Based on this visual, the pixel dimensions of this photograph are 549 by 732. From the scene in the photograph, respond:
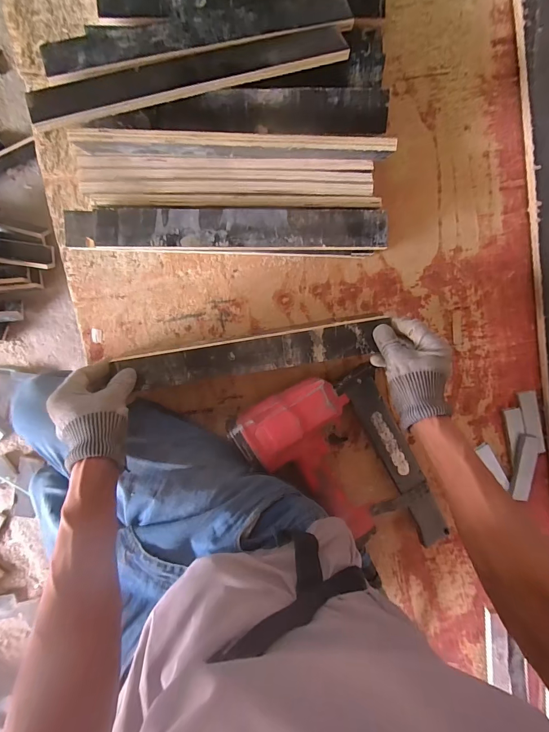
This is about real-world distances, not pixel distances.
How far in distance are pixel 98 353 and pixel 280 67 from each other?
17.57 inches

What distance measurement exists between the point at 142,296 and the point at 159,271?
0.04 metres

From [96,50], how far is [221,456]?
1.683 ft

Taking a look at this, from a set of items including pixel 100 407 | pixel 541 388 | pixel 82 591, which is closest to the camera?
pixel 82 591

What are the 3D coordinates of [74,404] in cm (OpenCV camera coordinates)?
(-22.5, 4.3, 39.7)

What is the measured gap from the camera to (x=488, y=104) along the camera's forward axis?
1.665ft

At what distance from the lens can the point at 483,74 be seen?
50.1cm

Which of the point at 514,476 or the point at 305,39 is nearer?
the point at 305,39

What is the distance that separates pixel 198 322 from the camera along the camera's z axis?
1.722 feet

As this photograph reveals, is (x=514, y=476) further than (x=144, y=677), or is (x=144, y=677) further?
(x=514, y=476)

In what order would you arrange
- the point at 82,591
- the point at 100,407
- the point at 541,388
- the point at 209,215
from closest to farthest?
the point at 82,591 < the point at 100,407 < the point at 209,215 < the point at 541,388

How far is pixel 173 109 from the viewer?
1.380ft

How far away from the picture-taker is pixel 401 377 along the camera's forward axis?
42.0 cm

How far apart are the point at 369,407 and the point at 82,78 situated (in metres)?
0.54

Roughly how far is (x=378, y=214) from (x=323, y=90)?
0.16m

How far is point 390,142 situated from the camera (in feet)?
1.35

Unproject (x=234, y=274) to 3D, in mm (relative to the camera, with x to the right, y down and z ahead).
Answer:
(-58, -134, 518)

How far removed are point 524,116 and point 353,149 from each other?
0.30m

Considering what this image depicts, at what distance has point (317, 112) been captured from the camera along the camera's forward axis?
1.418 ft

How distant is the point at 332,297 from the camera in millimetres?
530

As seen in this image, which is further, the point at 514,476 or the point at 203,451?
the point at 514,476

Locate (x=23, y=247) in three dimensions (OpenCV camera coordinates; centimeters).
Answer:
(-82.1, -38.7, 115.0)

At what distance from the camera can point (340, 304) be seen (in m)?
0.53
